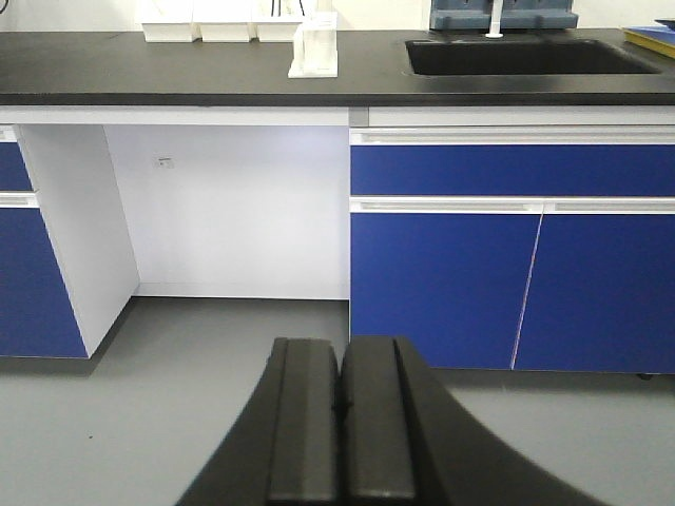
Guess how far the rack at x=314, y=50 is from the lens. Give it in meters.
1.07 m or so.
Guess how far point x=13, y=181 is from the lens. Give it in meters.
About 1.10 m.
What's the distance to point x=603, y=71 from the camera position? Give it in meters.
1.28 m or so.
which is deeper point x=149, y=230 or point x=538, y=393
Point x=149, y=230, I'd say.
